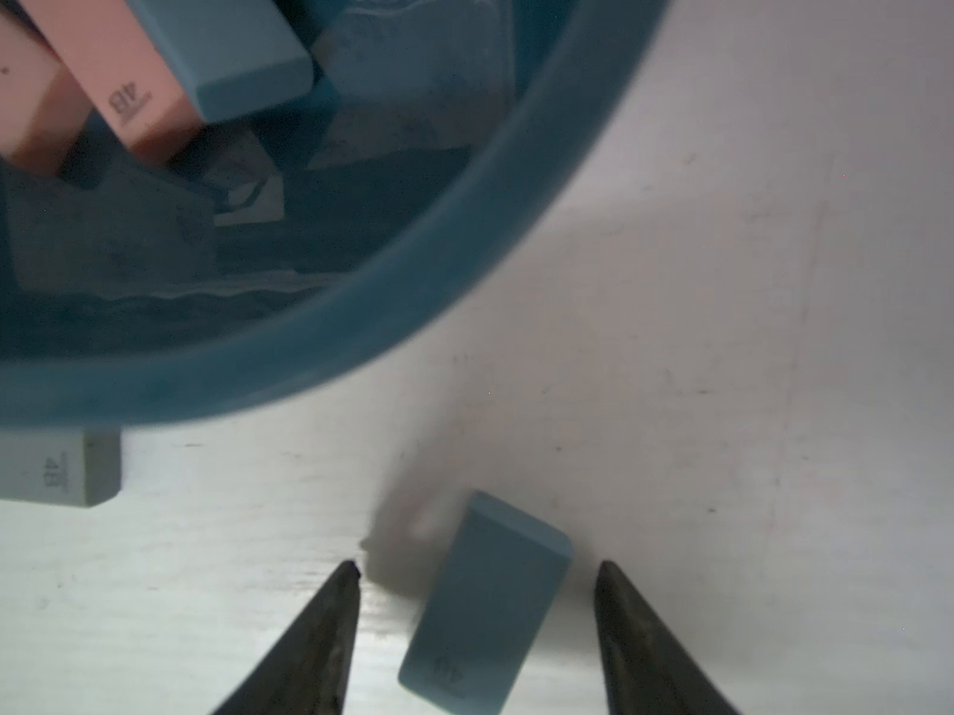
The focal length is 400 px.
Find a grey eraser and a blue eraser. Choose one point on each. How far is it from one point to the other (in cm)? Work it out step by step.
Grey eraser: pixel (45, 467), depth ≈ 10.0 cm
Blue eraser: pixel (508, 561), depth ≈ 9.0 cm
Gap across the image ≈ 11.5 cm
Depth gap = 10.0 - 9.0 = 1.0 cm
Distance = √(gap across the image² + depth gap²) = √(11.5² + 1.0²) = 11.5 cm
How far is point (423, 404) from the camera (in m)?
0.097
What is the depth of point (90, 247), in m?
0.099
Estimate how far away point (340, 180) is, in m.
0.092
